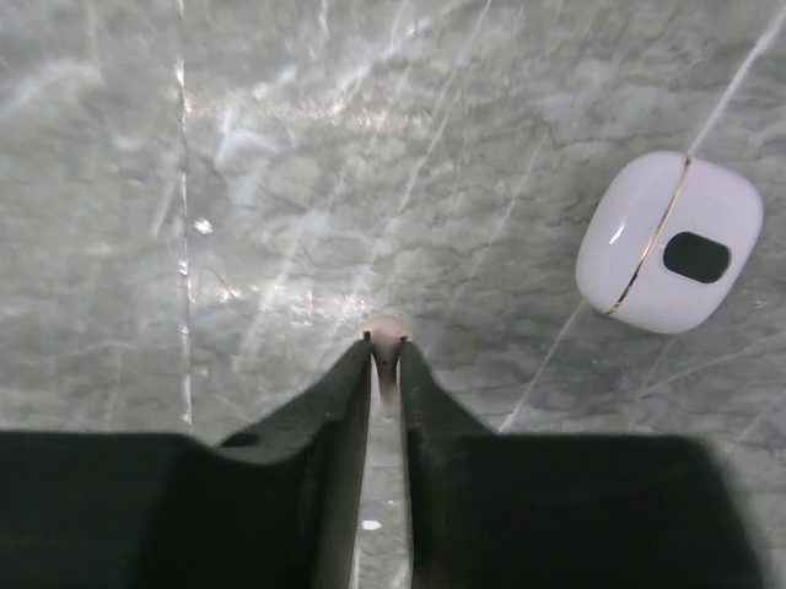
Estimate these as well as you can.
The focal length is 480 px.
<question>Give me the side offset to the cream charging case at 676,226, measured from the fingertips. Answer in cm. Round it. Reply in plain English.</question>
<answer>Taken left-right from the claw, the cream charging case at 676,226 is located 8 cm right.</answer>
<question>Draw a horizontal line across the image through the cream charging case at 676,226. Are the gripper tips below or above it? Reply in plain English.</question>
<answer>In the image, the gripper tips are below the cream charging case at 676,226.</answer>
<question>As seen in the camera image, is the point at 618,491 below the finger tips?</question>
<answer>Yes.</answer>
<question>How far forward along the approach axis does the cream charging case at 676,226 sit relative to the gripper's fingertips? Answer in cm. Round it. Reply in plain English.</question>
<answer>To be level with the cream charging case at 676,226, the gripper must still advance 2 cm.</answer>
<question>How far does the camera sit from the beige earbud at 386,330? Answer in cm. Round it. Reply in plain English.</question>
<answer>The distance between the camera and the beige earbud at 386,330 comes out to 18 cm.</answer>
